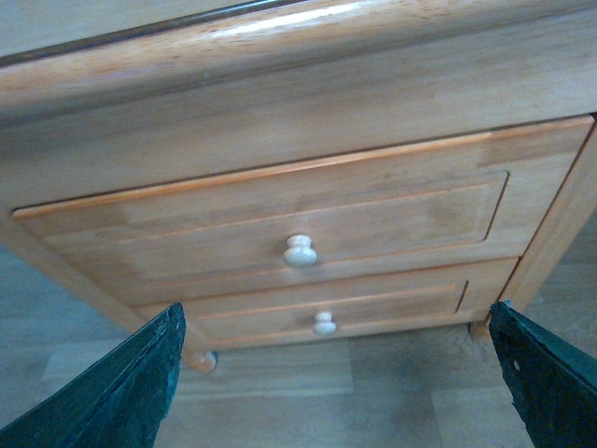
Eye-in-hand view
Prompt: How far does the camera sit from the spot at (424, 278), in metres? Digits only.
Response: 0.344

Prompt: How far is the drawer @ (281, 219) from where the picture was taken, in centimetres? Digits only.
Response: 26.1

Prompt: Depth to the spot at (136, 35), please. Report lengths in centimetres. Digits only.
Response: 16.0

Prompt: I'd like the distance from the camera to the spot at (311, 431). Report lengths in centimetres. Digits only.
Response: 49.8

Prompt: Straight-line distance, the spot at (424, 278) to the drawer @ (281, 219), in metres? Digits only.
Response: 0.162

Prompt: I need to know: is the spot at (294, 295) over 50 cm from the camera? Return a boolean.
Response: False

